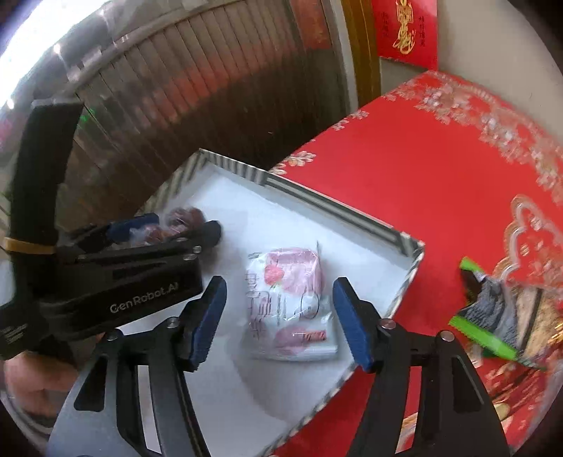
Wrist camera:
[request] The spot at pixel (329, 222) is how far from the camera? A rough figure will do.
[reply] 150 millimeters
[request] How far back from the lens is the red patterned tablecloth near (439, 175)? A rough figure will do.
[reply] 159 millimeters
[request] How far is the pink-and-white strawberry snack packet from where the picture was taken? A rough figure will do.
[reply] 124 millimeters
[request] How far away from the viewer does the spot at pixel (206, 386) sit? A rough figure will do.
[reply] 121 millimeters
